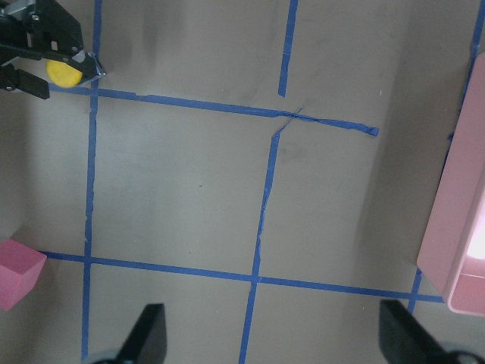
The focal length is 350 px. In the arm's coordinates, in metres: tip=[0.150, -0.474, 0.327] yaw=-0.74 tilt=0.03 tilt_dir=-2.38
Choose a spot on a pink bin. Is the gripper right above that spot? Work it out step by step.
Pink bin: pixel (452, 254)
Spot straight below the gripper: (253, 189)
Error right in the picture ≈ 0.236 m
Error up in the picture ≈ -0.074 m
Picture right, in the arm's axes = (cos(yaw), sin(yaw)) = (cos(-0.74), sin(-0.74)) = (0.738, -0.674)
Picture up, in the arm's axes = (-sin(yaw), cos(yaw)) = (0.674, 0.738)
Move = error right * picture right + error up * picture up = 0.236 * (0.738, -0.674) + (-0.074) * (0.674, 0.738) = (0.124, -0.214) m
Target = tip + move = (0.150, -0.474) + (0.124, -0.214) = (0.274, -0.688) m
Distance to move = sqrt(0.124^2 + (-0.214)^2) = 0.247 m
Lined up (within 0.02 m)? 0.247 >= 0.02, so no
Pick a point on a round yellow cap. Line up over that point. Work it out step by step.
Round yellow cap: pixel (63, 75)
Spot straight below the gripper: (253, 189)
Error right in the picture ≈ -0.203 m
Error up in the picture ≈ 0.144 m
Picture right, in the arm's axes = (cos(yaw), sin(yaw)) = (cos(-0.74), sin(-0.74)) = (0.738, -0.674)
Picture up, in the arm's axes = (-sin(yaw), cos(yaw)) = (0.674, 0.738)
Move = error right * picture right + error up * picture up = -0.203 * (0.738, -0.674) + 0.144 * (0.674, 0.738) = (-0.053, 0.243) m
Target = tip + move = (0.150, -0.474) + (-0.053, 0.243) = (0.097, -0.231) m
Distance to move = sqrt((-0.053)^2 + 0.243^2) = 0.249 m
Already lined up (within 0.02 m)? 0.249 >= 0.02, so no
